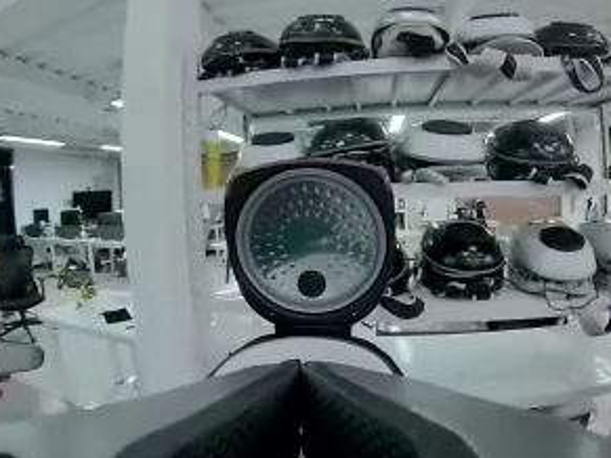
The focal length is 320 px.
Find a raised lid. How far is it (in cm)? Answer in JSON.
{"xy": [307, 242], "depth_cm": 50.0}
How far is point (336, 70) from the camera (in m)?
1.034
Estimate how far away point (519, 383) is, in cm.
107.8
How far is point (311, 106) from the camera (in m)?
1.576
